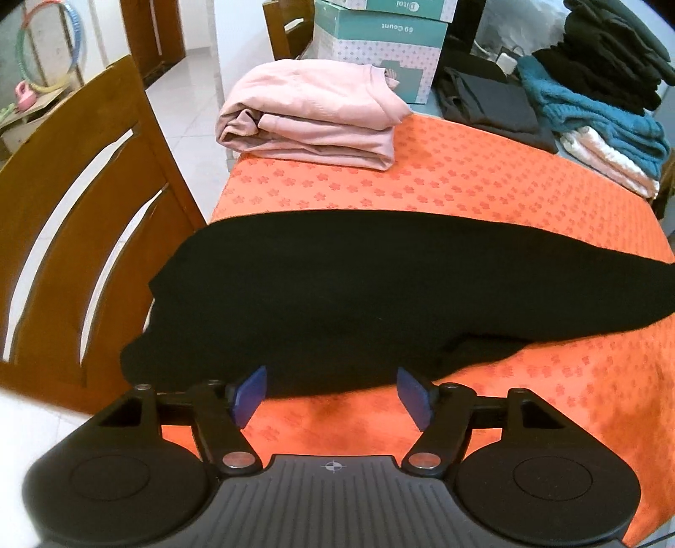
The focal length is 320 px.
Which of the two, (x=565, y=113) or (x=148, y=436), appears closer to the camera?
(x=148, y=436)

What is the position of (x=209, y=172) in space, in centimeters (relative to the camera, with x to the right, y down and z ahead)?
(-61.7, -60.7, 140.9)

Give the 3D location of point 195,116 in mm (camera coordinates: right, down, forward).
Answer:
(-894, -1152, 1677)

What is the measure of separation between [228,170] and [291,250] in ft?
4.474

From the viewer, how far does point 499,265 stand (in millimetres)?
263

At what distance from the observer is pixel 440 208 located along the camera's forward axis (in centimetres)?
30.4

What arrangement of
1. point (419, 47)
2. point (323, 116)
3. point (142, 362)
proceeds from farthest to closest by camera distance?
point (419, 47), point (323, 116), point (142, 362)

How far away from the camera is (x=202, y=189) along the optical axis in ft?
4.436

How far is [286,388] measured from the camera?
20.1cm

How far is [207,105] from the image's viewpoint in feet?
5.734

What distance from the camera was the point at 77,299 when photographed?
29.3cm

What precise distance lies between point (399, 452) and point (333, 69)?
0.395 m

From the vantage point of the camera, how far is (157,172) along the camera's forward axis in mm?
394

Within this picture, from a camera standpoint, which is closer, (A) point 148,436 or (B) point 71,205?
(A) point 148,436

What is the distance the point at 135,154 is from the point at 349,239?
1.104 feet

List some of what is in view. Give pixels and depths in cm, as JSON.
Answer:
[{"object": "black garment", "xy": [338, 287], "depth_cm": 24.0}, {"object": "orange tablecloth", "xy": [422, 181], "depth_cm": 32.2}, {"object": "wooden chair", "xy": [80, 204], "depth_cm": 28.9}, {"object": "folded pink garment", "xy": [312, 114], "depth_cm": 27.9}]

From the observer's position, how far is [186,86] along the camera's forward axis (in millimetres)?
1940

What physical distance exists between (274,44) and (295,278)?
0.565 meters
